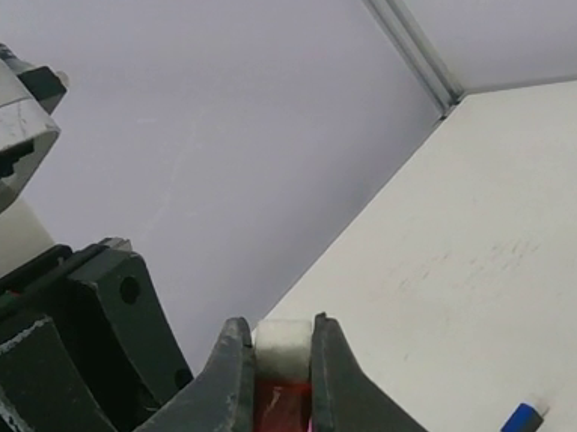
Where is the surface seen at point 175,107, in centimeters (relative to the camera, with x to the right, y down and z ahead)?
(-12.8, -12.1, 74.5)

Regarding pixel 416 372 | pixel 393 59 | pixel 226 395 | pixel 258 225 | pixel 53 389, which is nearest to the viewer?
pixel 226 395

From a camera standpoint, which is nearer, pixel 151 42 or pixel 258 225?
pixel 151 42

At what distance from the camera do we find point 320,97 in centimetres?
81.5

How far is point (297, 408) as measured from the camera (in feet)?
0.417

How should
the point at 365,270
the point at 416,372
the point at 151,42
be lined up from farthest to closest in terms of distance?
the point at 151,42, the point at 365,270, the point at 416,372

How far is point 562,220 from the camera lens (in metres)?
0.510

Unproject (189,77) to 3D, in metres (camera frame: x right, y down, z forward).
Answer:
(-0.113, -0.156, 0.748)

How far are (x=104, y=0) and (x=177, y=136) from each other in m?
0.160

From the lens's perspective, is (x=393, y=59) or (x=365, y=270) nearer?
(x=365, y=270)

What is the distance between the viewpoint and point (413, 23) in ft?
2.697

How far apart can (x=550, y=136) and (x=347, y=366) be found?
56.5cm

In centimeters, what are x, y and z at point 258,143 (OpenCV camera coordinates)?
(-3.6, -8.5, 78.8)

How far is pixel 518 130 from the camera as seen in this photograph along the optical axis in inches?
26.09

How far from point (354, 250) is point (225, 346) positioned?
1.896ft

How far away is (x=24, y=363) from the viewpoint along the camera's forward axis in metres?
0.149

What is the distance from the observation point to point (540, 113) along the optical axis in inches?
25.88

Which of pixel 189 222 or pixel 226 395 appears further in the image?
pixel 189 222

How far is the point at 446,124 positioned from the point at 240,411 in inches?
28.66

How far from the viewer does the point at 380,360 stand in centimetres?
52.3

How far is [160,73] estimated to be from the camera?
734mm

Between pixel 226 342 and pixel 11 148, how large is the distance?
0.061m
